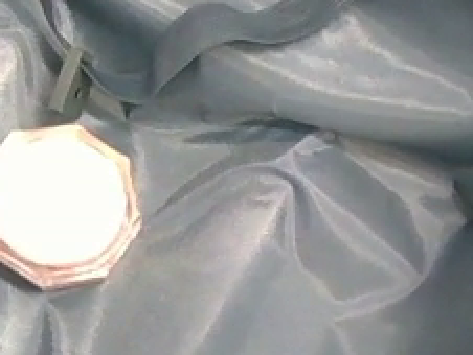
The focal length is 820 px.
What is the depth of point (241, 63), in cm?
35.0
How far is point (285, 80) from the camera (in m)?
0.353
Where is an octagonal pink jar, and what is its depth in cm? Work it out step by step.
Position in the image: (55, 203)
Edge pixels: (11, 271), (100, 140)
Apparent size = √((100 − 11)² + (271 − 140)²) = 158 px
Actual size ≈ 6.6 cm
Depth = focal length × actual size ÷ apparent size = 820 × 6.6 ÷ 158 = 34.3 cm
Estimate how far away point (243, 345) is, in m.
0.356
